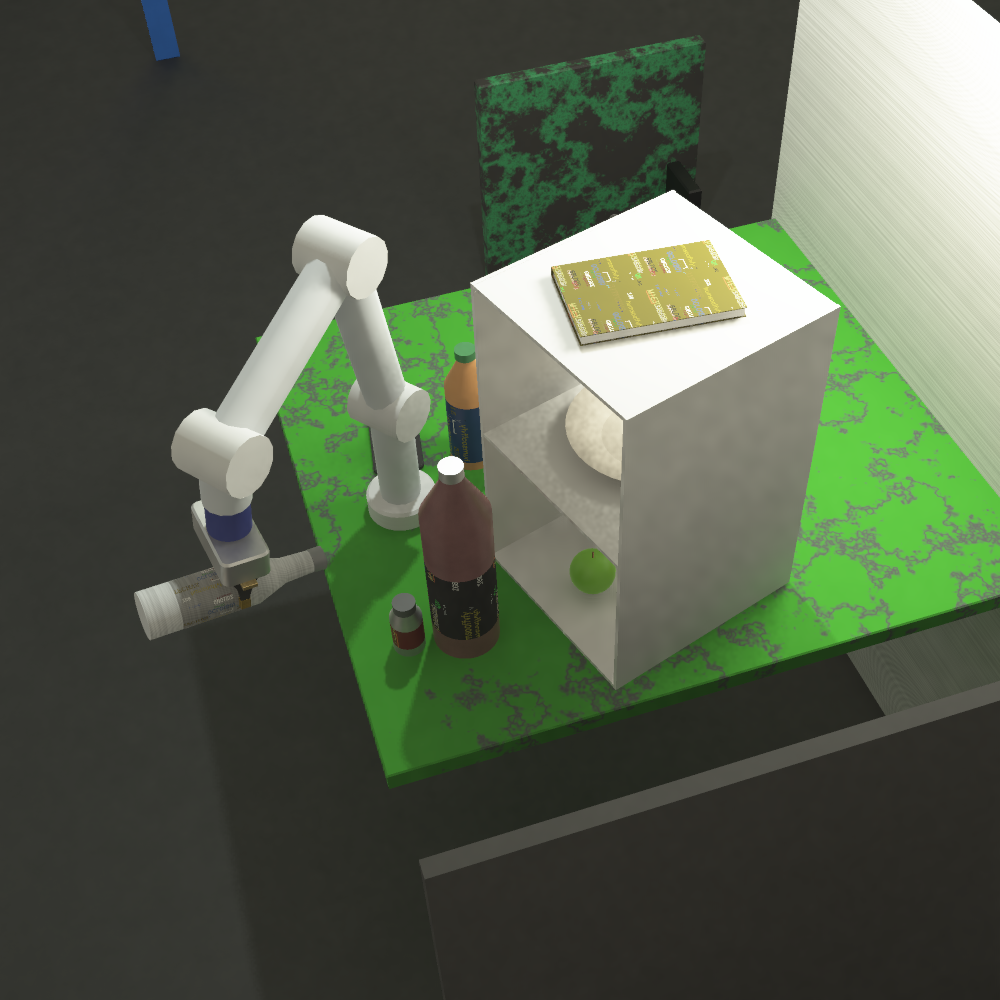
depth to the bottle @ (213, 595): 1.6 meters
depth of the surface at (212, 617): 1.6 meters
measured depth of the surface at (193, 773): 2.4 meters
